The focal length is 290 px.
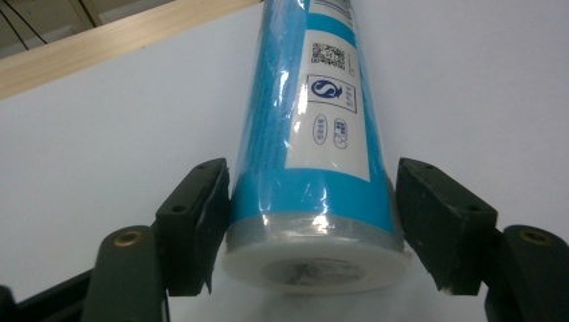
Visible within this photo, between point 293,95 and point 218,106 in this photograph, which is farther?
point 218,106

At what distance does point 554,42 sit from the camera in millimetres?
217

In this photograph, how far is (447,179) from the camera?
77 millimetres

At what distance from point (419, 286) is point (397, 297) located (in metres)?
0.010

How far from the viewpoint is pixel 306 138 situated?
78 millimetres

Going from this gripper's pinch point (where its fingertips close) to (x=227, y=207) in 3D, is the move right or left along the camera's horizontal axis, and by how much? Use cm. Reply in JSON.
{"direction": "left", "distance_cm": 2.7}

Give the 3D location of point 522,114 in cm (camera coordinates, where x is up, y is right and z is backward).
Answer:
(2.7, 14.3, -17.2)

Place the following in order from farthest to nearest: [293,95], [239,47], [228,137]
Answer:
[239,47], [228,137], [293,95]

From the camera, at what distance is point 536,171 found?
148 mm

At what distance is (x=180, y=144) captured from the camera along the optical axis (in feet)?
0.524

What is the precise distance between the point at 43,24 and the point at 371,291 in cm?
140.9

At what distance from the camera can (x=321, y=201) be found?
69mm

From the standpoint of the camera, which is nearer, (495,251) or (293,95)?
(495,251)

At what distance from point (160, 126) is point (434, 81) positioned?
0.577 feet

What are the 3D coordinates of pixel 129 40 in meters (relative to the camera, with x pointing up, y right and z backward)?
(0.099, -0.127, -0.239)

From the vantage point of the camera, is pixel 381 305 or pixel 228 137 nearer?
pixel 381 305

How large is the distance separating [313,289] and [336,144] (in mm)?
49

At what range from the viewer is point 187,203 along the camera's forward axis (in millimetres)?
68

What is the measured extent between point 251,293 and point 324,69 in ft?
0.290

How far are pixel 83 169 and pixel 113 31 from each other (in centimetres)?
16.7

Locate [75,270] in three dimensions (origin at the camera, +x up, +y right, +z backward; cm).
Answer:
(-4.6, -8.6, -11.9)

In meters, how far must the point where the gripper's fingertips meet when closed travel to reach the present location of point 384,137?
0.071

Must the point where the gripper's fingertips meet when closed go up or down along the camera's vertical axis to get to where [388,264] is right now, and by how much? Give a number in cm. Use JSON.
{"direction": "down", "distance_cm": 2.1}

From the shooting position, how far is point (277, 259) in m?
0.072

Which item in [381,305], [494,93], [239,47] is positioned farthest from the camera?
[239,47]

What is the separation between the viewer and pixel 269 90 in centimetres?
9.4

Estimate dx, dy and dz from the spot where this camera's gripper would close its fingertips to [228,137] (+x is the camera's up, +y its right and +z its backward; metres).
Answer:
(0.020, -0.041, -0.050)
